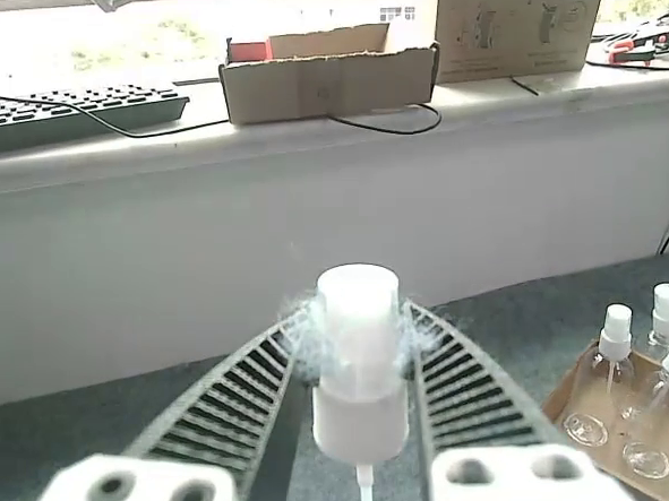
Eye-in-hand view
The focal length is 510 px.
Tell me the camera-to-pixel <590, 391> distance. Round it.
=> 0.52 meters.
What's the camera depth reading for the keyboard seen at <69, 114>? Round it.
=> 0.41 meters.
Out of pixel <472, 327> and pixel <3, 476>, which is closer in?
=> Pixel <3, 476>.
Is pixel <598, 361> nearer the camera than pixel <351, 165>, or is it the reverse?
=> Pixel <598, 361>.
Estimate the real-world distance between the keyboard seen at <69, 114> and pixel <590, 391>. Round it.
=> 0.54 meters.
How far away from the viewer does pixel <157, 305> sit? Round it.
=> 0.54 meters.
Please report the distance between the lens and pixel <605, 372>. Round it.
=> 0.43 meters.
